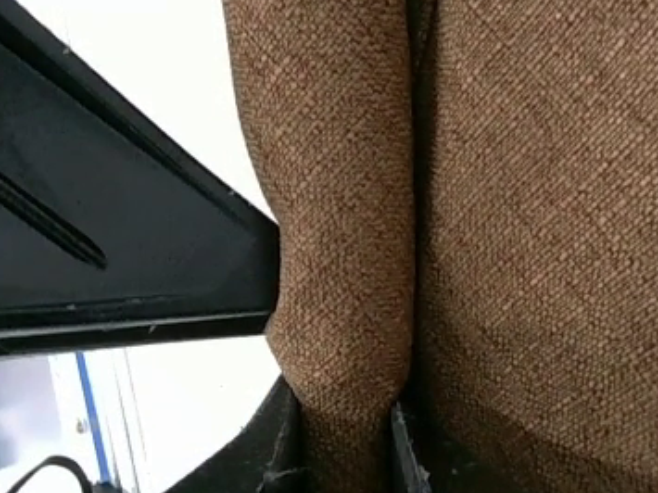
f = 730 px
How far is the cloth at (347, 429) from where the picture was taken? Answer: 5.0 in.
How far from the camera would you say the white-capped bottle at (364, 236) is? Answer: I can't tell, because I don't see any white-capped bottle.
